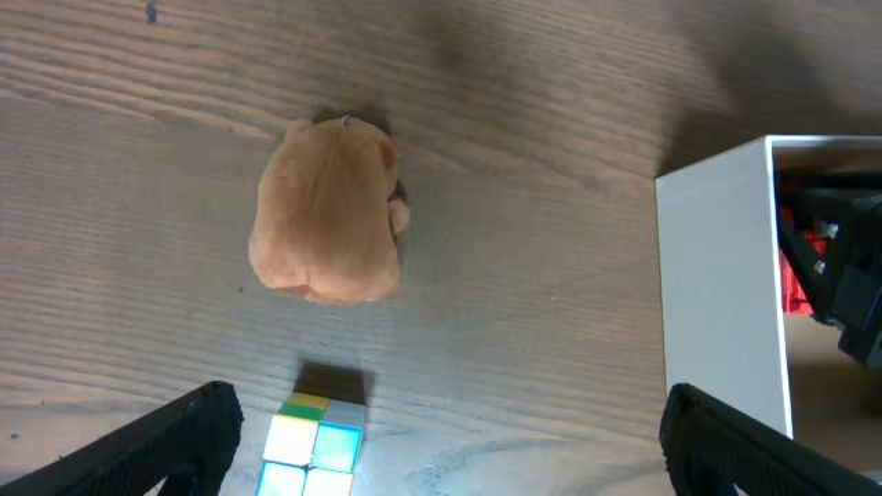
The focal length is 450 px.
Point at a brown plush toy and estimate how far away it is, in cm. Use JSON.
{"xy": [323, 252], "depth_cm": 22.8}
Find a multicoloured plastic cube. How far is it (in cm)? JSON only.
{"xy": [313, 440], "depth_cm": 25.2}
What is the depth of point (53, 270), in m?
0.283
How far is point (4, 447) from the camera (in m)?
0.274
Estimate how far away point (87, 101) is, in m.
0.293
